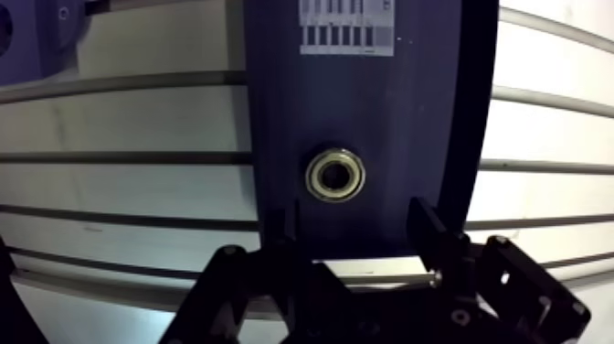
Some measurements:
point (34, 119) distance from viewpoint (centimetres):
20
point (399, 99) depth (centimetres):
19
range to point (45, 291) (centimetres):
26
